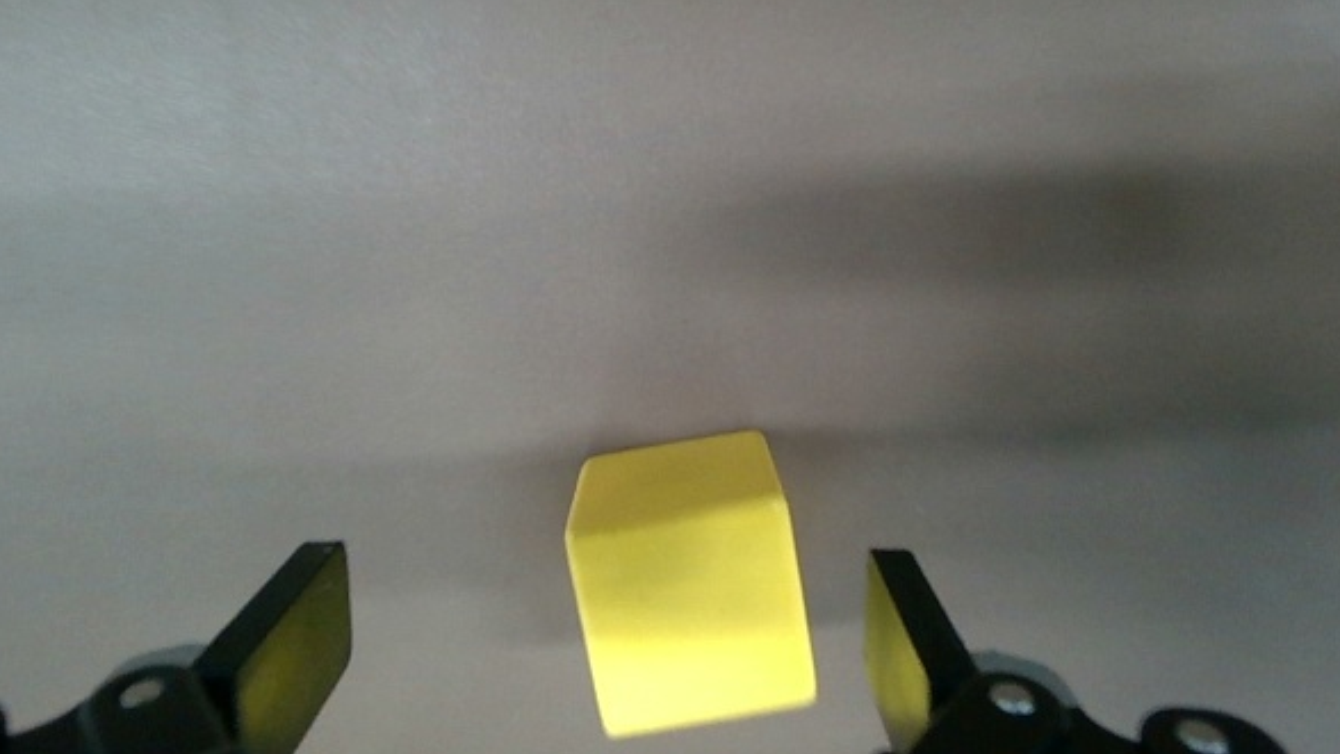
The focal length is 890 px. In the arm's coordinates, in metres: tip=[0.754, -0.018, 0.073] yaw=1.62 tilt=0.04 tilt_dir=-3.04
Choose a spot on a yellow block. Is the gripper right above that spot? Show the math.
Yellow block: at (691, 611)
Going straight down, the gripper lands at: (624, 502)
Error right in the picture: about 0.015 m
Error up in the picture: about -0.022 m
Picture right, in the arm's axes = (cos(yaw), sin(yaw)) = (cos(1.62), sin(1.62)) = (-0.049, 0.999)
Picture up, in the arm's axes = (-sin(yaw), cos(yaw)) = (-0.999, -0.049)
Move = error right * picture right + error up * picture up = 0.015 * (-0.049, 0.999) + (-0.022) * (-0.999, -0.049) = (0.021, 0.016) m
Target = tip + move = (0.754, -0.018) + (0.021, 0.016) = (0.775, -0.002) m
Distance to move = sqrt(0.021^2 + 0.016^2) = 0.026 m
Lined up (within 0.02 m)? 0.026 >= 0.02, so no
